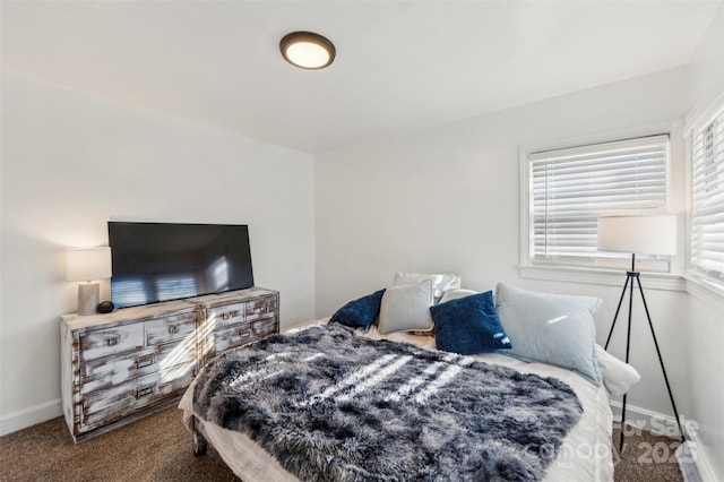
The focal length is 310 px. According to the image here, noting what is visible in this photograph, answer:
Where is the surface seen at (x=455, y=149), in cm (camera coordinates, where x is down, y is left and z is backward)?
(-92, -95, -315)

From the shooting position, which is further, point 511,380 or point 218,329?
point 218,329

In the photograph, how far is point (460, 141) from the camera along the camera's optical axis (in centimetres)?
311

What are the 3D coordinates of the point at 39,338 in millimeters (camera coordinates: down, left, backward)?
(746, 2463, -2369)

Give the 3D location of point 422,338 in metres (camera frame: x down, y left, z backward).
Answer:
(0.76, -0.47, -2.42)

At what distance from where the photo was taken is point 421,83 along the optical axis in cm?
238

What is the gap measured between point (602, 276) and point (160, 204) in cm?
389

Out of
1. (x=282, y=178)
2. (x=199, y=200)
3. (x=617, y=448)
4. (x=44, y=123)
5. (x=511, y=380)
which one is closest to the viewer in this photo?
(x=511, y=380)

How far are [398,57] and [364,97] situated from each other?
64 cm

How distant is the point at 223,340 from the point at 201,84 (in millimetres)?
2171

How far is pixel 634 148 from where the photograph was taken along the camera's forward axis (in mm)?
2301

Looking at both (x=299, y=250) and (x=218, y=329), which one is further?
(x=299, y=250)

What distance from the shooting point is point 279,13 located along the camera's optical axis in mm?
1637

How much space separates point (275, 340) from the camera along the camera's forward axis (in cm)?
215

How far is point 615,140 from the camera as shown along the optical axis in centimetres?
236

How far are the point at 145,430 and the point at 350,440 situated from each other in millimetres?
1975

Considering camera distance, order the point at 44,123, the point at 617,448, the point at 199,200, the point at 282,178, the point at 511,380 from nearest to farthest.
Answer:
the point at 511,380 < the point at 617,448 < the point at 44,123 < the point at 199,200 < the point at 282,178

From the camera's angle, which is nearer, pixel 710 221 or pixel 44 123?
pixel 710 221

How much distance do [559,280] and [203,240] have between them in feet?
11.0

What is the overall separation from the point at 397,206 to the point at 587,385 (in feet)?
7.81

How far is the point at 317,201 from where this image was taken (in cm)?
441

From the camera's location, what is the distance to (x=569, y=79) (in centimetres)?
233

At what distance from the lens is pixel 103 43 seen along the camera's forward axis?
1.90m
